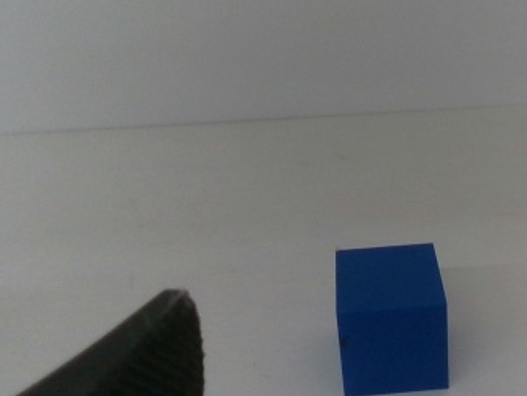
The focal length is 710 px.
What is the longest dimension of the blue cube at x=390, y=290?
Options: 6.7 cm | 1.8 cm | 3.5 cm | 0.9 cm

6.7 cm

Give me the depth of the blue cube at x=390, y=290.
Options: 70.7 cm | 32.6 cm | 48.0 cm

32.6 cm

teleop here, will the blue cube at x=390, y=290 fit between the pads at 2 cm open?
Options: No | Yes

No

